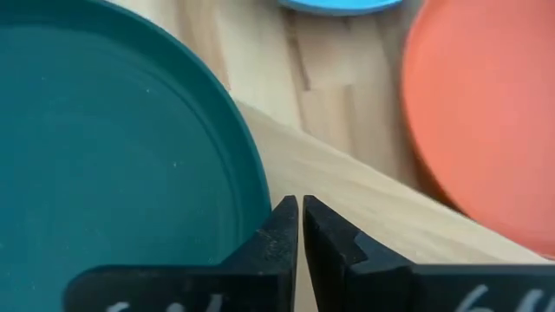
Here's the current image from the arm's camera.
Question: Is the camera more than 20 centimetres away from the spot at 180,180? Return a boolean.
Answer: False

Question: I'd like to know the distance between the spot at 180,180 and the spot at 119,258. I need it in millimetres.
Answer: About 43 millimetres

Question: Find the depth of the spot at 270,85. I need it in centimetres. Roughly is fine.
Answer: About 19 centimetres

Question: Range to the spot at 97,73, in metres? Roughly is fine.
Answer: About 0.13 metres

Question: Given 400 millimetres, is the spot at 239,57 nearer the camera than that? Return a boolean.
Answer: True

